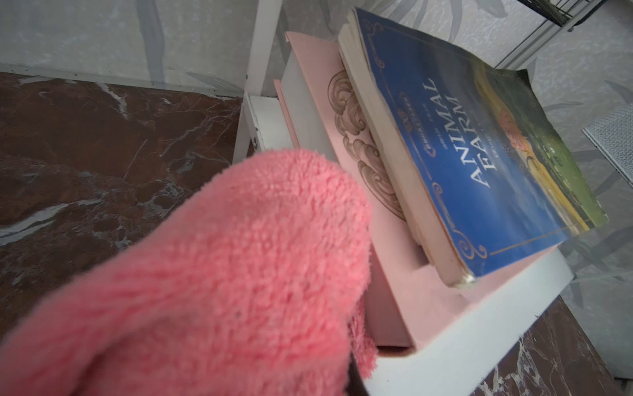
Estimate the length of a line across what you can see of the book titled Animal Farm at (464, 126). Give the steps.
Physical span ≈ 14.6 cm
Endpoints: (423, 33), (524, 258)
Apparent span = √((524 - 423)² + (258 - 33)²) = 247 px
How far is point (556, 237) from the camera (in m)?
0.128
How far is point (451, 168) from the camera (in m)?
0.110
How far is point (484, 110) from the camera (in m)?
0.161
